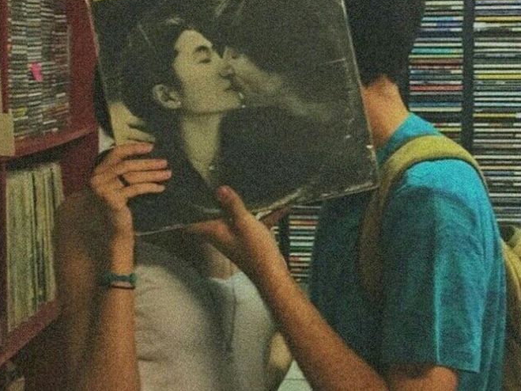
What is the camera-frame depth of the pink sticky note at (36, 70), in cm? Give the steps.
Edge pixels: (35, 62), (38, 82)
Physical size across the line of sight ≈ 5.1 cm
Size in pixels = sqrt((38 - 35)^2 + (82 - 62)^2) = 20 px
Focal length ≈ 810 px
Distance = focal length * physical size / size in pixels = 810 * 5.1 / 20 = 206.6 cm
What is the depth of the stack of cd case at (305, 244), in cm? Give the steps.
Edge pixels: (312, 204), (299, 282)
Physical size across the line of sight ≈ 21.4 cm
Size in pixels = sqrt((312 - 299)^2 + (282 - 204)^2) = 79 px
Distance = focal length * physical size / size in pixels = 810 * 21.4 / 79 = 219.4 cm
